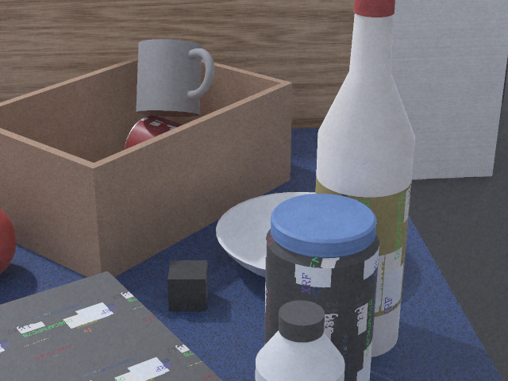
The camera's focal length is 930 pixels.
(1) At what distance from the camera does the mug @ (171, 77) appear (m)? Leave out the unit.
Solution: 1.011
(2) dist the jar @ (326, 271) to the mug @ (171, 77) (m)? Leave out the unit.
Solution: 0.424
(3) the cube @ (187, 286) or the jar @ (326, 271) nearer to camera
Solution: jar
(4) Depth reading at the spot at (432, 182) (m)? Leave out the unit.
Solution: 2.836
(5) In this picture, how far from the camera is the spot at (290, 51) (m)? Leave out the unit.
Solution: 1.218
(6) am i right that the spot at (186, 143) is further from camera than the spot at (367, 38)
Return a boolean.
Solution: true
